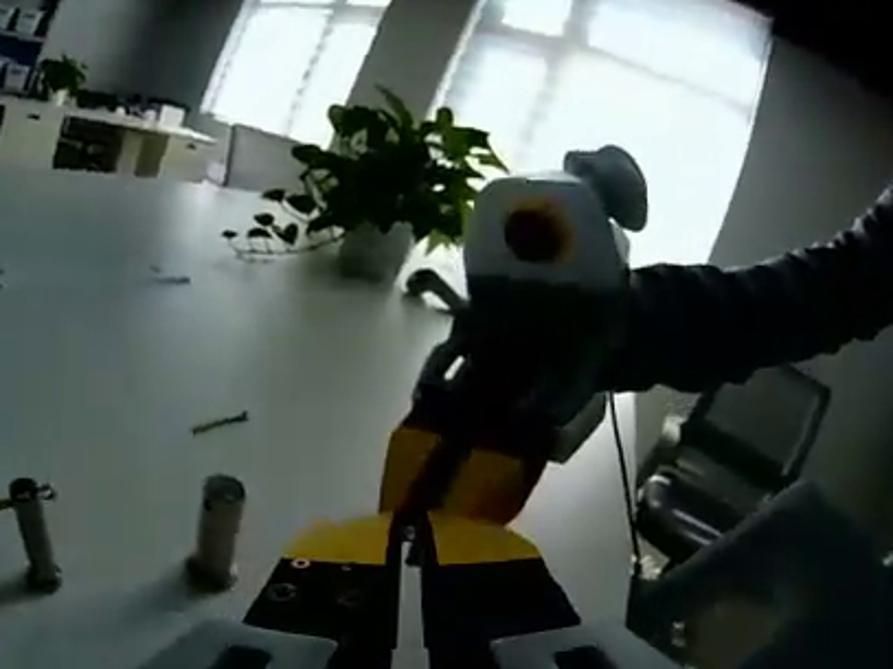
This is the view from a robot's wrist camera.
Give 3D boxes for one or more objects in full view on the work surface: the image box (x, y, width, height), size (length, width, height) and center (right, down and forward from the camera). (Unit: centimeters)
- metal cylinder: [186, 474, 60, 116], [2.4, 1.4, 6.5], [-10.4, 9.8, 18.4] cm

